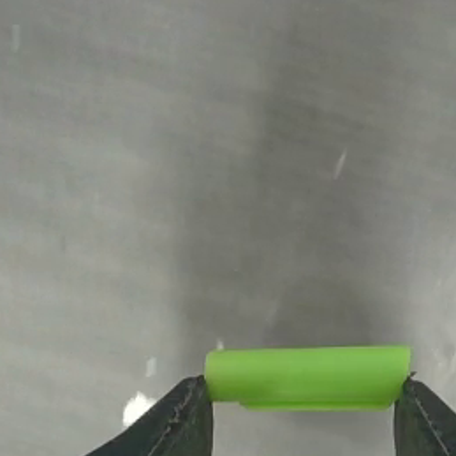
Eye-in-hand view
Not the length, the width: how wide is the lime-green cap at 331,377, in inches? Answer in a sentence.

The lime-green cap at 331,377 is approximately 0.5 inches in width.

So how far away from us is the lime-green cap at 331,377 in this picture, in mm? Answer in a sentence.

The distance from the camera to the lime-green cap at 331,377 is 137 millimetres.

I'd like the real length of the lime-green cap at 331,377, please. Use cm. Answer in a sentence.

In real life, the lime-green cap at 331,377 is about 4.0 centimetres long.

